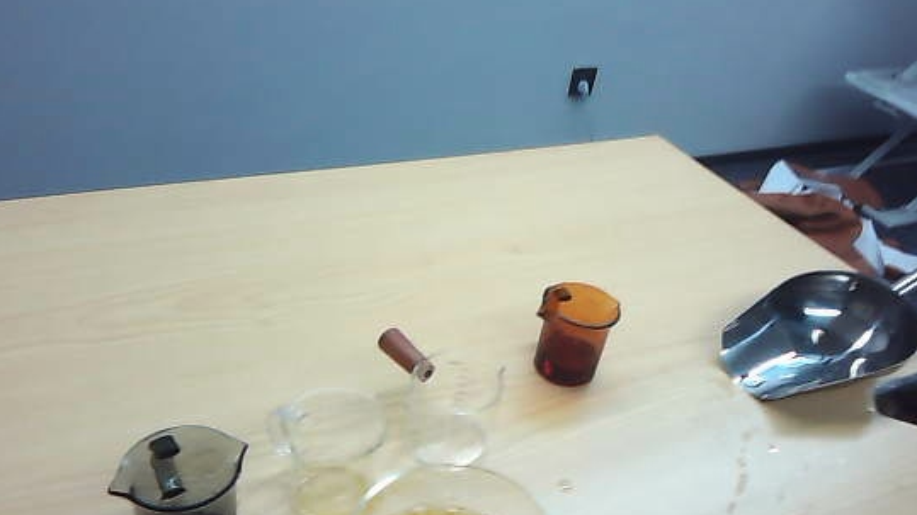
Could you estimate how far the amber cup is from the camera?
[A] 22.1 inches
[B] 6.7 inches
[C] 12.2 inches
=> A
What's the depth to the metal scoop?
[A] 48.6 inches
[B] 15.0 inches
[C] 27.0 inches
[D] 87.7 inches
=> C
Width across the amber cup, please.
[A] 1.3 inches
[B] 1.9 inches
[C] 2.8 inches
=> B
